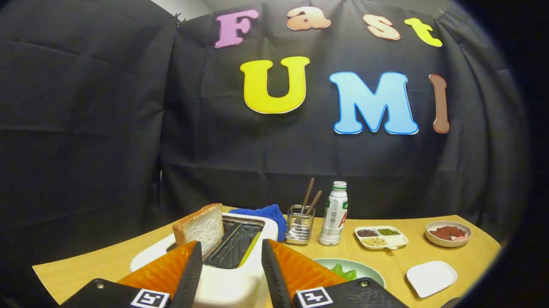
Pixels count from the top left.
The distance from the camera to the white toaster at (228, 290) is 0.113 m.
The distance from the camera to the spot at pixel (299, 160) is 0.807 m.
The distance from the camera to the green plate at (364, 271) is 0.319 m.
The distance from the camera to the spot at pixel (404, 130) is 0.701 m.
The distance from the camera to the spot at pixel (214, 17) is 0.968 m.
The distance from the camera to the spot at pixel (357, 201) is 0.751 m.
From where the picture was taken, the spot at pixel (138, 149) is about 0.808 m away.
